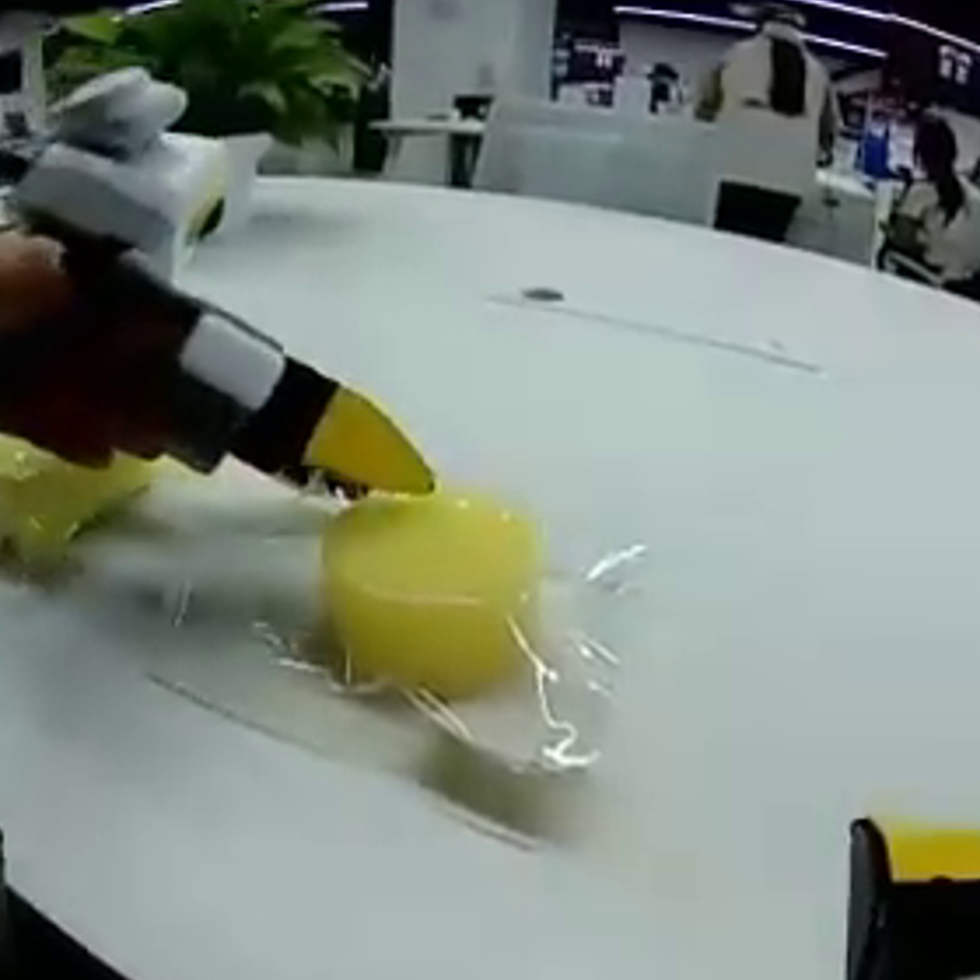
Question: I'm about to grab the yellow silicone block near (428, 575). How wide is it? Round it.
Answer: 7 cm

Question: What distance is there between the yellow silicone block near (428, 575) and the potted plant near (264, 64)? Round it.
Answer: 72 cm

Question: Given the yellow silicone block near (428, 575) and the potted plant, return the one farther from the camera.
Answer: the potted plant

